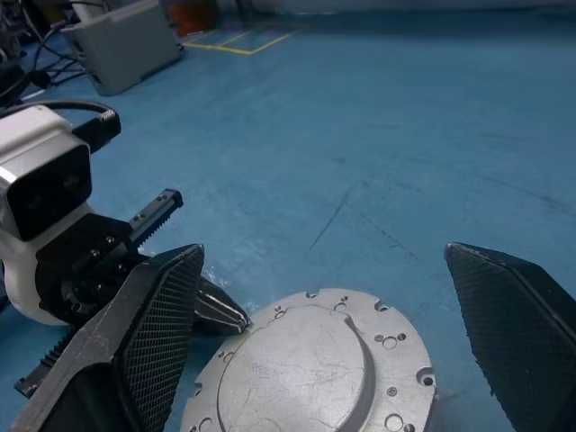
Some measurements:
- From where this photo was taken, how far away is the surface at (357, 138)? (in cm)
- 32.1 cm
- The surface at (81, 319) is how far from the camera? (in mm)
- 173 mm
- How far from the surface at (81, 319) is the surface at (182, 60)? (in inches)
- 27.3 in
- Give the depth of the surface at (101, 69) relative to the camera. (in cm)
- 63.7 cm
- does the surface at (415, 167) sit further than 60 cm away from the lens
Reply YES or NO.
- NO
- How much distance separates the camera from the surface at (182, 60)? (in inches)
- 29.2 in
